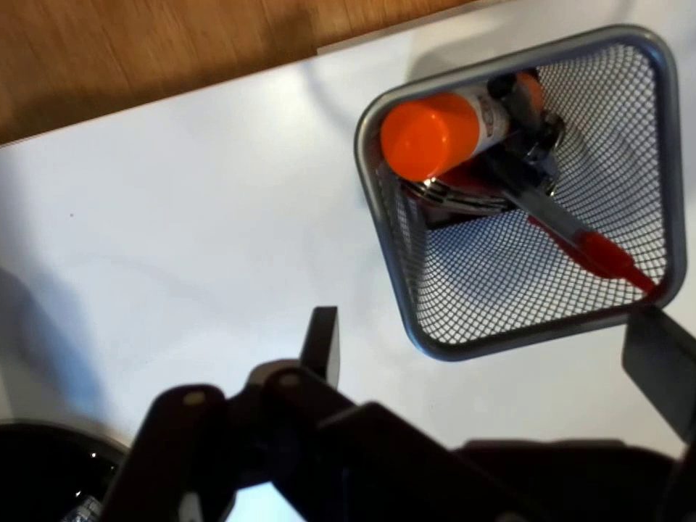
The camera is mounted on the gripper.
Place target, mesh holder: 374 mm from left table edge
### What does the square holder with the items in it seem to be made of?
Metal wire mesh

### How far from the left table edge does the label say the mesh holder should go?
374 mm

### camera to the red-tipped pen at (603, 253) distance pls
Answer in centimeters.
19.1

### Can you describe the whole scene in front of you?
A gray mesh holder sits on a white surface, holding a container with an orange cap, a red-capped pen and some other items. Dark gripper parts reach in from the bottom and right, and part of a round black object shows in the lower left corner. A brown wood-grain surface is visible at the top left.

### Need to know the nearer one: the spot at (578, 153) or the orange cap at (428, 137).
orange cap at (428, 137)

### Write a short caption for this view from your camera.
Mesh holder of supplies on a white surface

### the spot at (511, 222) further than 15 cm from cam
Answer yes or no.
yes

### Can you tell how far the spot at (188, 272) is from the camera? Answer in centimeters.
31.0

